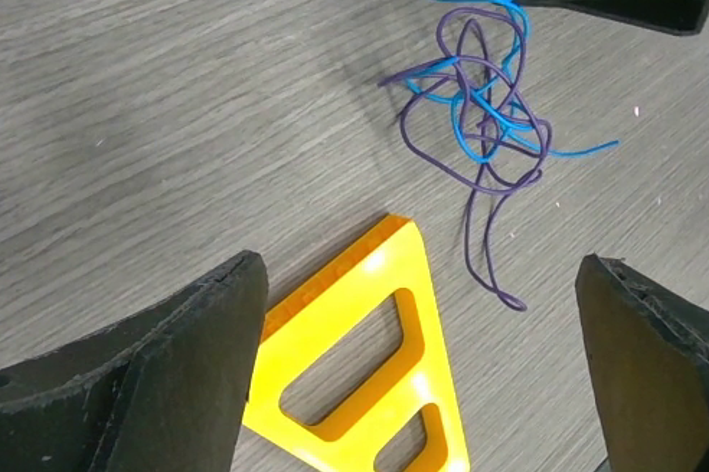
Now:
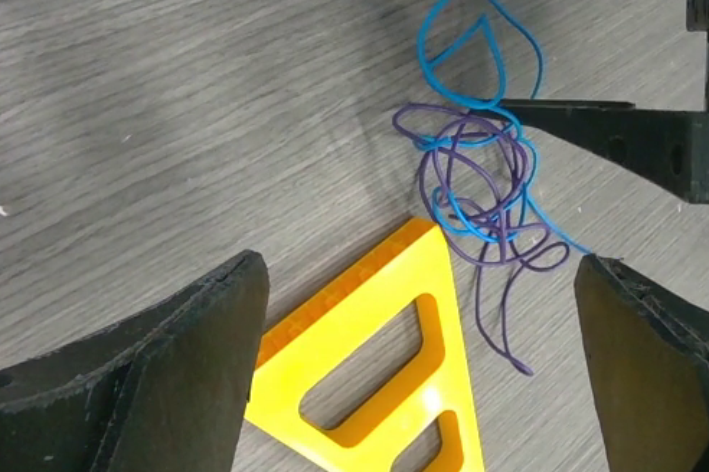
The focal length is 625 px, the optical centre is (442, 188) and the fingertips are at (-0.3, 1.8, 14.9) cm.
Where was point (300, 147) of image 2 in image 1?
[273, 148]
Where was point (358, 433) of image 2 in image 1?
[340, 428]
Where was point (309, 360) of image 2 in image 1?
[287, 355]
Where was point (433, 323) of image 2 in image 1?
[412, 318]
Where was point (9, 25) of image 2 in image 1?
out of view
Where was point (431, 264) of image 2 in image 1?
[407, 258]
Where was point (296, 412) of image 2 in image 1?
[276, 407]
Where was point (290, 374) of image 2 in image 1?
[269, 370]
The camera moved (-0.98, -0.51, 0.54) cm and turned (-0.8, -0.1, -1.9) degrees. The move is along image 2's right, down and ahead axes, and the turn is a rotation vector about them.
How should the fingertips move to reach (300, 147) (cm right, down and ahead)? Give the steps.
Match in image 1: (273, 148)
Lens distortion: small
With the camera's turn undone = (273, 148) rotated by (0.8, 0.1, 1.9) degrees = (276, 134)
Shift in x = 276 - 300 = -24 px
Pixels from centre = 276 - 442 = -166 px
Depth = (focal length * move right - pixels from centre * move ahead) / shift = (625 * (-0.98) - (-166) * 0.54) / (-24) = (-612.5 - (-89.64)) / (-24) = -522.86 / (-24) = 21.8 cm
Right of the camera = (x - centre x) * depth / focal length = (300 - 442) * 21.8 / 625 = -5.0 cm
Down from the camera = (y - centre y) * depth / focal length = (147 - 188) * 21.8 / 625 = -1.4 cm
From the fingertips = (right, down, depth) - fingertips = (-5.0, -1.4, 21.8) - (-0.3, 1.8, 14.9) = (-4.7, -3.2, 6.9) cm
Between the fingers? no
